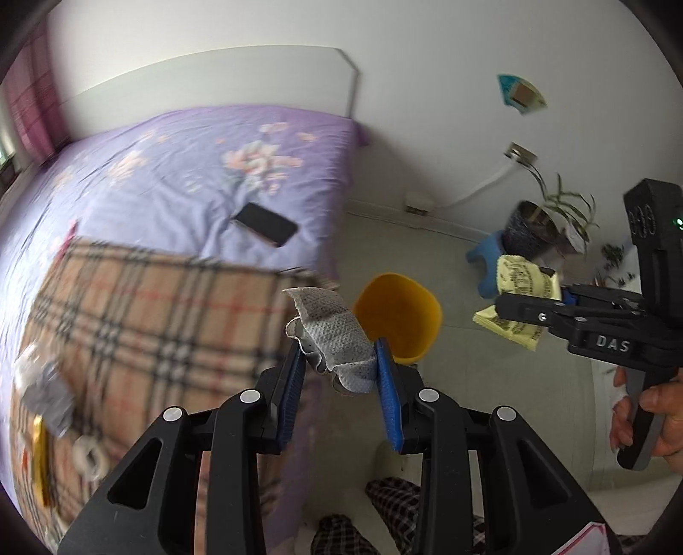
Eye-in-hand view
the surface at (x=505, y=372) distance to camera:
94.0 centimetres
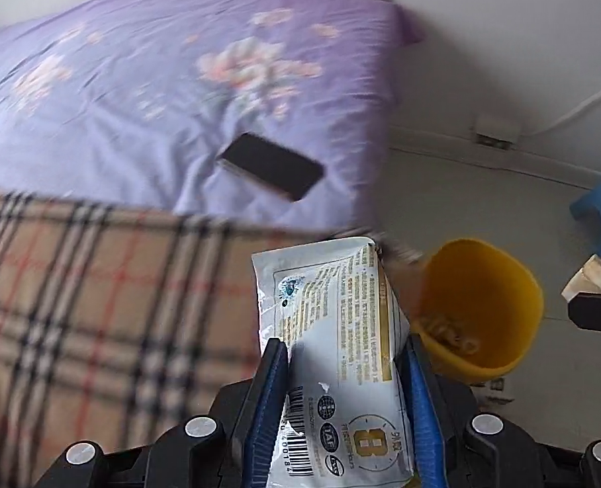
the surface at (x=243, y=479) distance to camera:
6.6 centimetres
